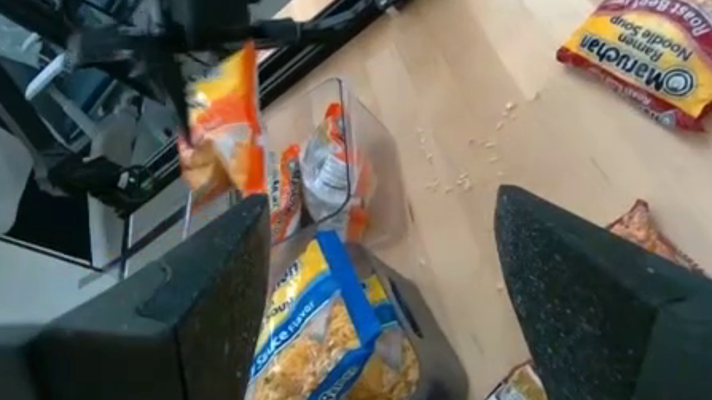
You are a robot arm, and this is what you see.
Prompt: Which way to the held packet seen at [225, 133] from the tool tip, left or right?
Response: left

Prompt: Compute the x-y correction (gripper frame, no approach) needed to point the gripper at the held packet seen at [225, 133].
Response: 8.7 cm left; 8.1 cm down

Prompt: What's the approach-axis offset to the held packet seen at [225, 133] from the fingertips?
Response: 26.4 cm

